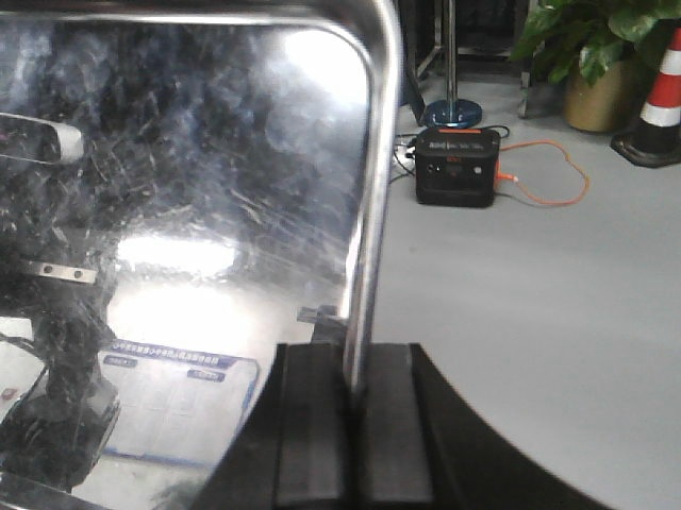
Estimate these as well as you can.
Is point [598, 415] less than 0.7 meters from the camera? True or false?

false

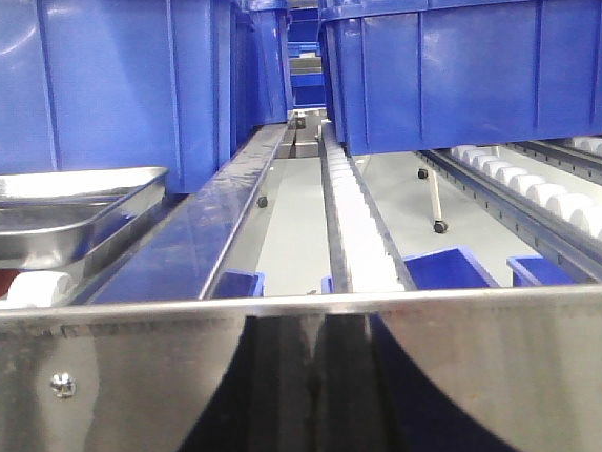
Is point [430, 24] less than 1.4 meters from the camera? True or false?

true

